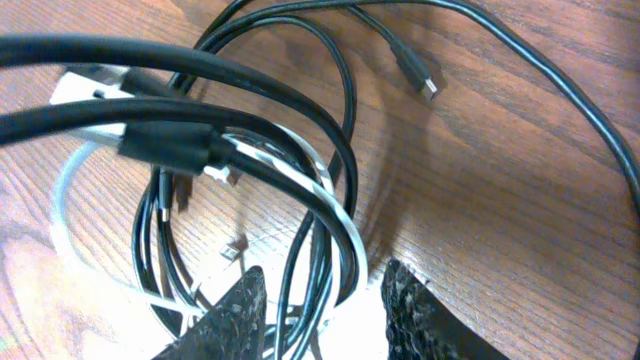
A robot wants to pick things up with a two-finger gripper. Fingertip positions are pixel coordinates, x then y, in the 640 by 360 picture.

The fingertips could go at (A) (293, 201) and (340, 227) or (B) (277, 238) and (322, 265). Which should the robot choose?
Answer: B

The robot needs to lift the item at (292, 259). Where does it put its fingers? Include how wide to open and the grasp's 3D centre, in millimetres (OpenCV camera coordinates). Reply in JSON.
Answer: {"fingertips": [[273, 239], [324, 258]], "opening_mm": 28, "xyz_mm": [-9, 35, 161]}

